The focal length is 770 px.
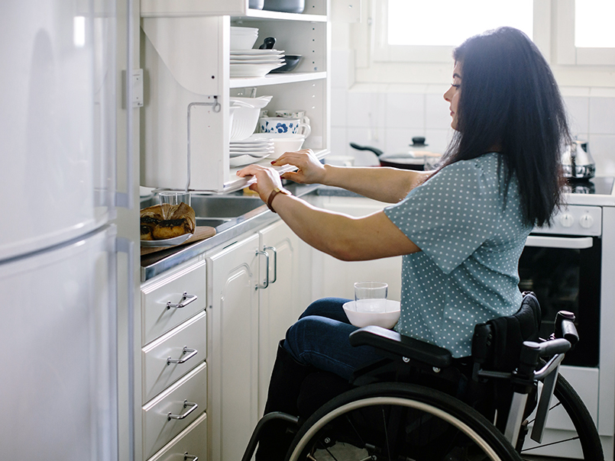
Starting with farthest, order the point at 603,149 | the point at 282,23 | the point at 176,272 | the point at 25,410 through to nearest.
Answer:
the point at 603,149
the point at 282,23
the point at 176,272
the point at 25,410

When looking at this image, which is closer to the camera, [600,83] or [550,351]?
[550,351]

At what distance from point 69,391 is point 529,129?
0.97m

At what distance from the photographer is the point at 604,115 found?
10.4ft

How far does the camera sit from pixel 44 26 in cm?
115

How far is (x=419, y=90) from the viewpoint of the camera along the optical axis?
11.1 ft

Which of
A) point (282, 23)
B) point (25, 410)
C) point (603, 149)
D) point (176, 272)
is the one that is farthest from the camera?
point (603, 149)

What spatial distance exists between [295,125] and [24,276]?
1423mm

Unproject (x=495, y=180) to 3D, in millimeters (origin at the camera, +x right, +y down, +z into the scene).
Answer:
(350, -93, 1442)

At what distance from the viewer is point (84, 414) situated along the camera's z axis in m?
1.38

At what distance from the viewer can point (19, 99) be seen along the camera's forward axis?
1.11m

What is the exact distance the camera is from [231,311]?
2.03 meters

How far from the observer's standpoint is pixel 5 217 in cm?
111

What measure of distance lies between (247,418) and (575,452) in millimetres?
1238

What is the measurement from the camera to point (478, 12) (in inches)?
132

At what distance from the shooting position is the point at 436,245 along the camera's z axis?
4.70 feet

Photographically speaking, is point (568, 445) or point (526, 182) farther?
point (568, 445)

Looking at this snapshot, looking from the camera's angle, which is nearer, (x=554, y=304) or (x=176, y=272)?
(x=176, y=272)

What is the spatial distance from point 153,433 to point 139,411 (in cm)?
10

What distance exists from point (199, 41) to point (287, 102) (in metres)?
0.97

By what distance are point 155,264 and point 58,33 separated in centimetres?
55

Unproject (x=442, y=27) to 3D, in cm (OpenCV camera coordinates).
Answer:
(59, -89, 339)

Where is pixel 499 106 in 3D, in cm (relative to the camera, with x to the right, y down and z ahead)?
(37, -24, 148)
